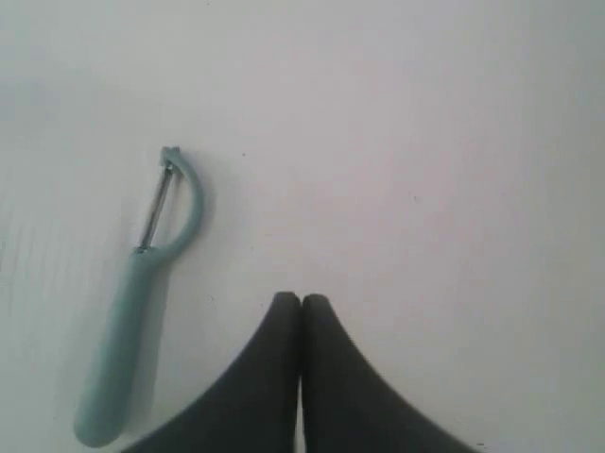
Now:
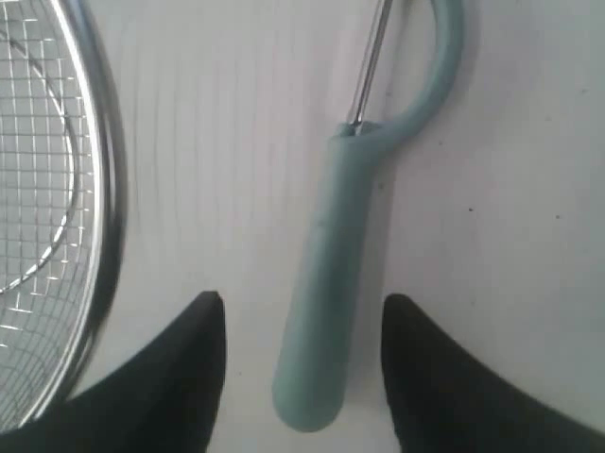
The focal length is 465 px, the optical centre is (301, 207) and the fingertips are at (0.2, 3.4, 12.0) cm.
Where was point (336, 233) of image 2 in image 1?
[127, 309]
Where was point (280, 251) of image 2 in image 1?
[90, 322]
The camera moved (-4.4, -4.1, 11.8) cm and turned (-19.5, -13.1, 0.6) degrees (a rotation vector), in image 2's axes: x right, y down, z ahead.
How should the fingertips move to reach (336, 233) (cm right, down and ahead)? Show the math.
Match in image 1: (127, 309)
Lens distortion: small
With the camera's turn undone = (127, 309) rotated by (19.5, 13.1, -0.6) degrees = (243, 148)
Shift in x = 243 - 336 = -93 px
Pixels from centre = 243 - 301 = -58 px
Depth = (focal length · move right - pixels from centre · move ahead) / shift = (465 · (-4.4) - (-58) · 11.8) / (-93) = (-2046 - (-684.4)) / (-93) = -1361.6 / (-93) = 14.6 cm
Right of the camera = (x - centre x) · depth / focal length = (336 - 301) · 14.6 / 465 = 1.1 cm
Down from the camera = (y - centre y) · depth / focal length = (233 - 207) · 14.6 / 465 = 0.8 cm
From the fingertips = (right, down, depth) - fingertips = (1.1, 0.8, 14.6) - (0.2, 3.4, 12.0) = (0.9, -2.6, 2.6) cm
If I closed now, would that point be between the fingertips? no
